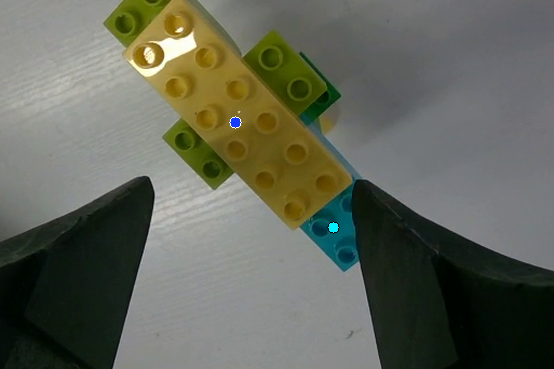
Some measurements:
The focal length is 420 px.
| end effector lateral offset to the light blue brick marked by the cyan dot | 3cm to the right |
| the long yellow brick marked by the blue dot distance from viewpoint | 16cm |
